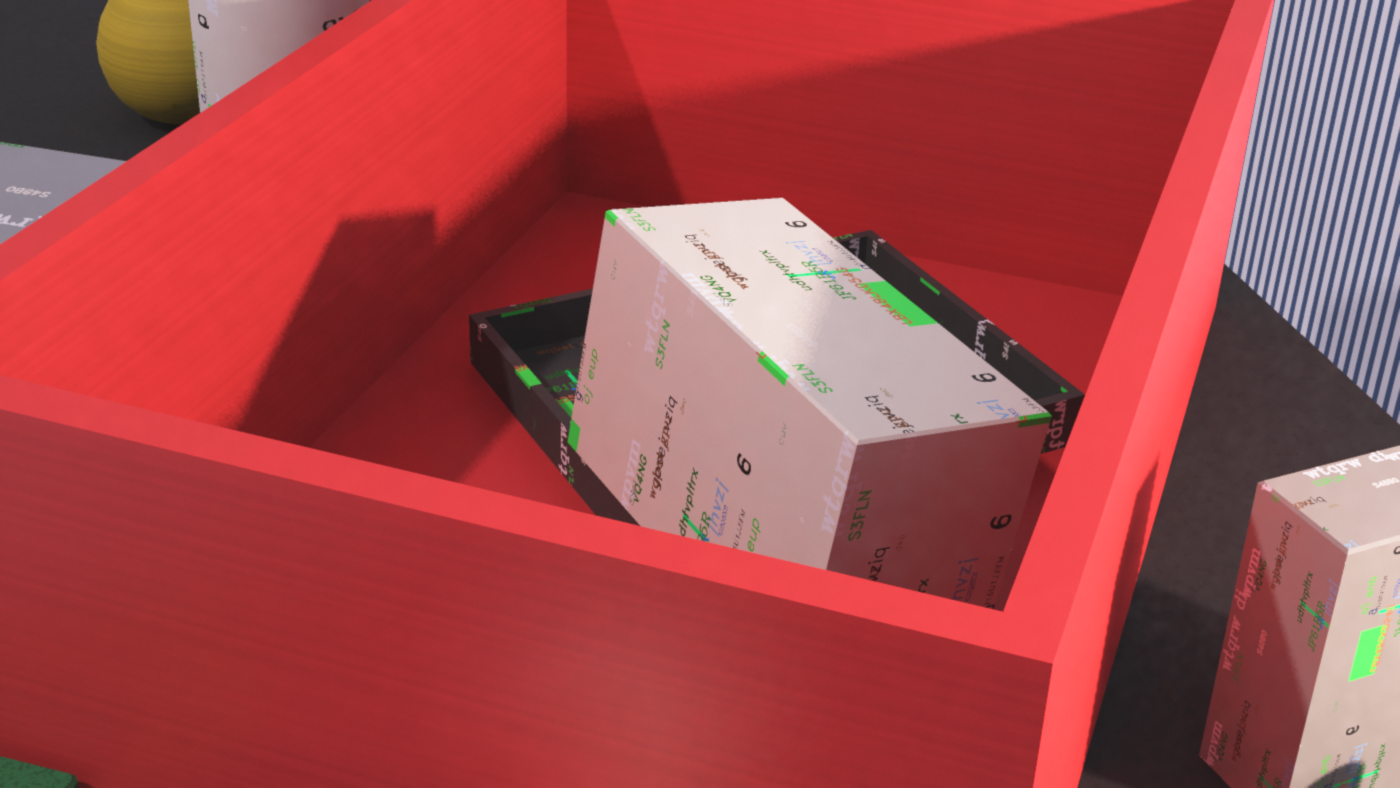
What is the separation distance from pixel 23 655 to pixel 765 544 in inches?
6.86

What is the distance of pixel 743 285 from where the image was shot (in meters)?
0.508

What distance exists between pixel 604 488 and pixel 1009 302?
7.91 inches

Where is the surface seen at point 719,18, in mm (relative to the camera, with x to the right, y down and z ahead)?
(7, -135, 708)

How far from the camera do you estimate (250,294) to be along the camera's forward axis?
550 mm

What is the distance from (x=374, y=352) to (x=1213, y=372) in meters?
0.281

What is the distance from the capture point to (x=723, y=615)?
0.357 metres

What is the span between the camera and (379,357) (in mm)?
637

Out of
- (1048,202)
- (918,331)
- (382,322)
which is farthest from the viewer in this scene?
(1048,202)

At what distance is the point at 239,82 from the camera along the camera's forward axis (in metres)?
0.653

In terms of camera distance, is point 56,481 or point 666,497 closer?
point 56,481

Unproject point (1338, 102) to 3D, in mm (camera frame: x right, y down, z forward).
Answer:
(397, -181, 1219)

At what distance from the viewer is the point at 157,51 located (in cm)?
77.5

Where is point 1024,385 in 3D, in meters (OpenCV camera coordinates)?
(0.104, -0.003, 0.632)

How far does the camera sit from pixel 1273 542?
0.454 m

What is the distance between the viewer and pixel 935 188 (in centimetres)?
71.1

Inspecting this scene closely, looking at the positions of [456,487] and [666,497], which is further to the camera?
[666,497]

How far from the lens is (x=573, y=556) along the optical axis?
1.190ft

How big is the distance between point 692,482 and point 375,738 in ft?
0.439

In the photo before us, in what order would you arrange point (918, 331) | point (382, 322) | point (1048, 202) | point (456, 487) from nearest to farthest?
point (456, 487) < point (918, 331) < point (382, 322) < point (1048, 202)

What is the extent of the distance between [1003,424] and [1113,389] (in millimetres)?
54

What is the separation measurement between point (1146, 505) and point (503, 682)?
0.216 m
